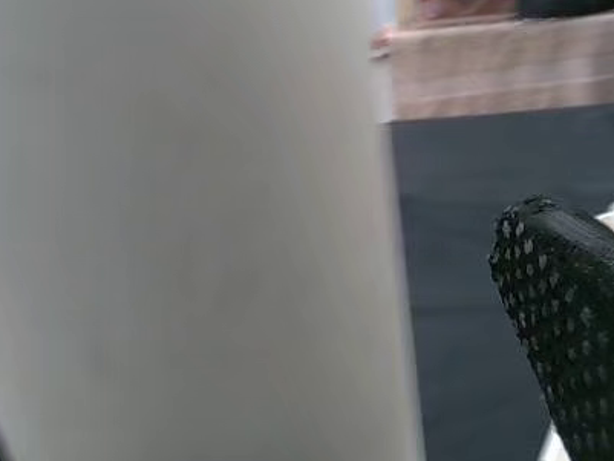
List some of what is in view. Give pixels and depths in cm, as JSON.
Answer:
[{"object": "leg", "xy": [147, 216], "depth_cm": 5.8}]

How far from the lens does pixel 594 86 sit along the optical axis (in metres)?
1.05

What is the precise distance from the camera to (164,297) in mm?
60

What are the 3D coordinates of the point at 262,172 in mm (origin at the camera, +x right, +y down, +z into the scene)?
(-4, -6, 60)

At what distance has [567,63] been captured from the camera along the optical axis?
1.05m

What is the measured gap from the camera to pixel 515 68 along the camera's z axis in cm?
108.3

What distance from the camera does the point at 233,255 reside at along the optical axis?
6.1cm

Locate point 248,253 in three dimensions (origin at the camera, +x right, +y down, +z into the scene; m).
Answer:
(-0.006, 0.002, 0.061)

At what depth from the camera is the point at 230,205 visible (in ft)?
0.20

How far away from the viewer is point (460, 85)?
1.12 metres

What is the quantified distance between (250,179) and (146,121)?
11mm

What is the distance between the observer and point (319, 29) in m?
0.06

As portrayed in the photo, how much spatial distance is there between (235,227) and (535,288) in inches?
1.85
